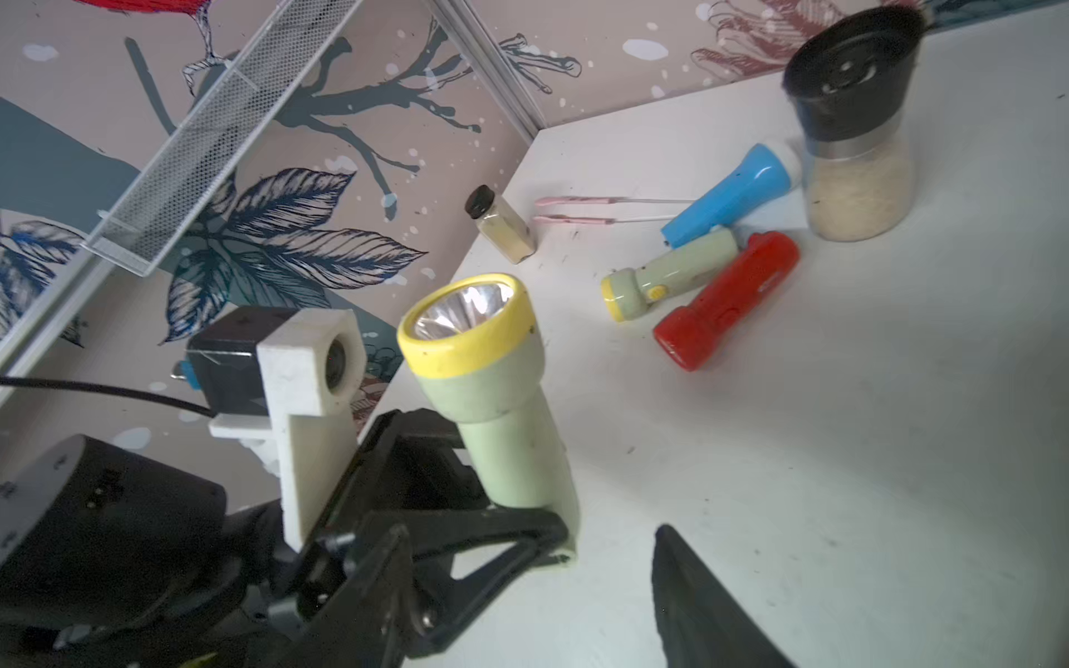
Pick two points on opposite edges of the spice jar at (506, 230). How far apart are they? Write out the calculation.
True size ≈ 10.9 cm
Edge pixels: (471, 194), (530, 254)
Size in pixels = sqrt((530 - 471)^2 + (254 - 194)^2) = 84 px
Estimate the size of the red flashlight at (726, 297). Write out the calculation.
True size ≈ 12.4 cm
Edge pixels: (669, 355), (787, 237)
Size in pixels = sqrt((787 - 669)^2 + (355 - 237)^2) = 167 px
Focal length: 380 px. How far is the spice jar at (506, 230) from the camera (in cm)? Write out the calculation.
Distance from the camera = focal length * true size / size in pixels = 380 * 10.9 / 84 = 49.3 cm
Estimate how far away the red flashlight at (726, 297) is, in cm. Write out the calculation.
Distance from the camera = focal length * true size / size in pixels = 380 * 12.4 / 167 = 28.2 cm
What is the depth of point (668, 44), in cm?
49.5
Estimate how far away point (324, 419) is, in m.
0.15
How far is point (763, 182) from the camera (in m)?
0.32
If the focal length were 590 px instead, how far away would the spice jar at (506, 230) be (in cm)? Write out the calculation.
Distance from the camera = focal length * true size / size in pixels = 590 * 10.9 / 84 = 76.6 cm
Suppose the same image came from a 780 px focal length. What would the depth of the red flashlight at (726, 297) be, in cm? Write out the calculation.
Distance from the camera = focal length * true size / size in pixels = 780 * 12.4 / 167 = 57.9 cm
